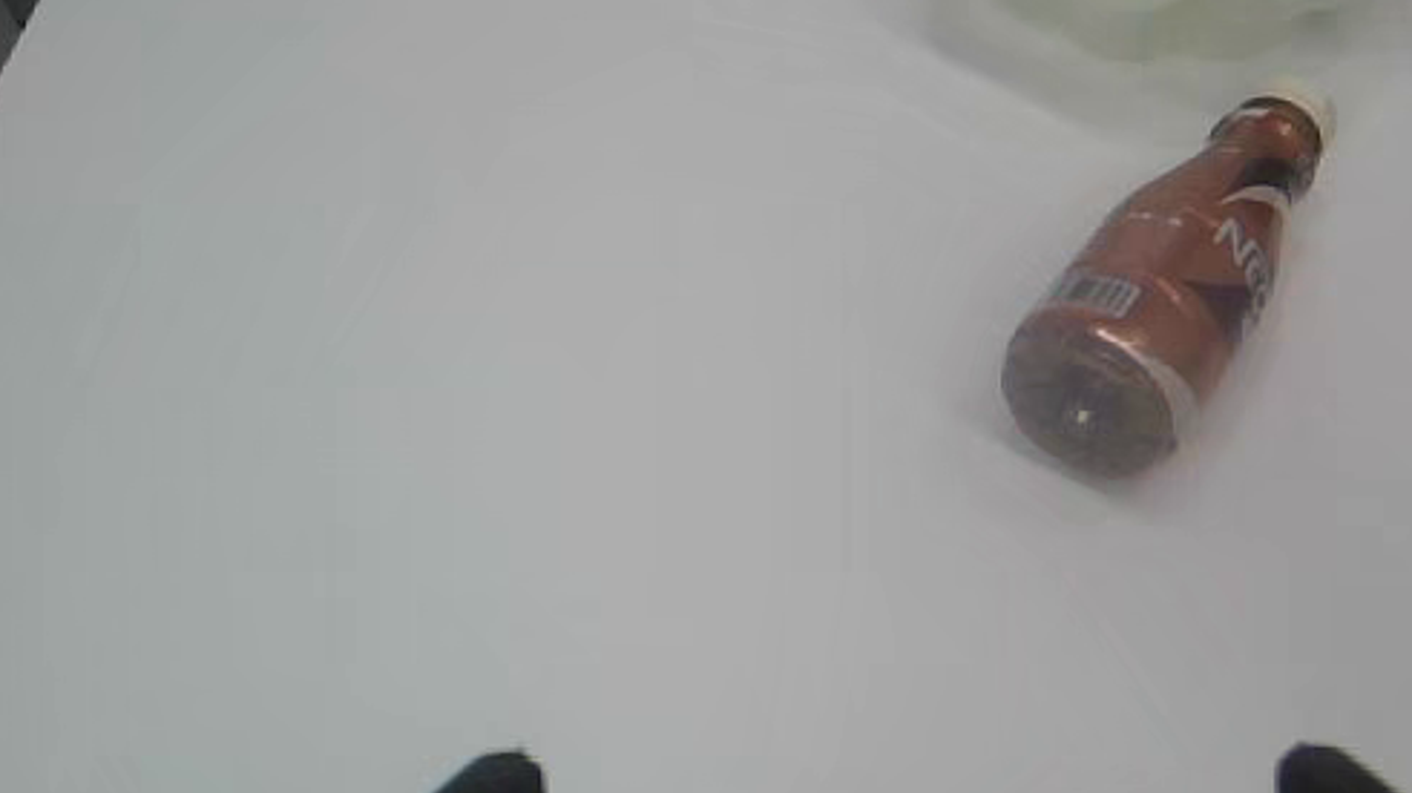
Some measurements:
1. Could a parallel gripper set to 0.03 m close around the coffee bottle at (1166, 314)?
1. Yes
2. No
2. No
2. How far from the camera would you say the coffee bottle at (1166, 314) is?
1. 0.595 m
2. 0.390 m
2. 0.390 m
